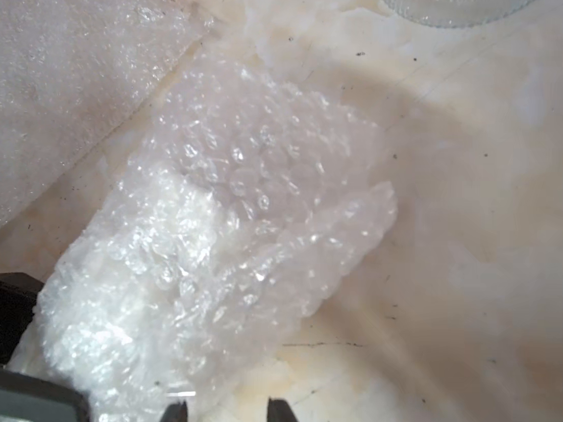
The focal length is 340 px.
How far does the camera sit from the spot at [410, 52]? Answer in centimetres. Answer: 19.8 centimetres
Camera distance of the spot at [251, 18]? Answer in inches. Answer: 8.8 inches
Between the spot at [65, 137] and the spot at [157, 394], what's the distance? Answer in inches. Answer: 7.7 inches
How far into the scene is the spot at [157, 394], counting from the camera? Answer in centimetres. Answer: 10.4 centimetres
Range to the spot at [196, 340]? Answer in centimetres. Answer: 10.4 centimetres
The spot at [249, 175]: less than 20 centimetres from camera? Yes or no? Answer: Yes
